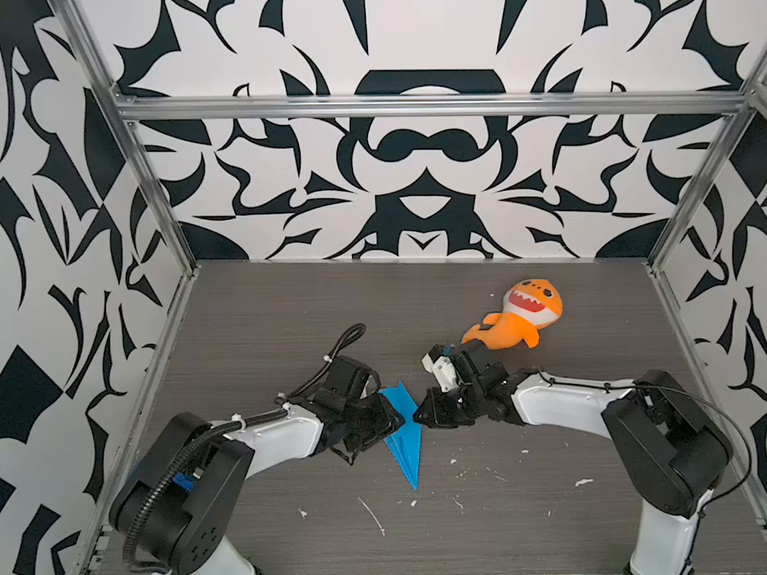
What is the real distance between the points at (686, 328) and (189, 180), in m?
1.199
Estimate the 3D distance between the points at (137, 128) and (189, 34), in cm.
24.1
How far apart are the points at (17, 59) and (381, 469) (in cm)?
86.7
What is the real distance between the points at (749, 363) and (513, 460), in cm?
50.4
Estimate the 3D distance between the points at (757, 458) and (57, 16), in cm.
147.0
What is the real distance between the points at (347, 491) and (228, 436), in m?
0.436
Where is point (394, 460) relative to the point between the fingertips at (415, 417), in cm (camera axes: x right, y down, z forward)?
-3.9, 7.4, -2.6
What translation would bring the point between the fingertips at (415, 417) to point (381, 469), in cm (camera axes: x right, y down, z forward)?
-6.2, 9.0, -2.9
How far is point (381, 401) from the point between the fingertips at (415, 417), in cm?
12.2
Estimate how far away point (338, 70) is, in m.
0.928
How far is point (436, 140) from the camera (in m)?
1.033
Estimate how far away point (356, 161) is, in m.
1.071
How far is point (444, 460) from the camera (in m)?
0.914
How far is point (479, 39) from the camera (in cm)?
88.6
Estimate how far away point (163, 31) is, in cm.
86.6
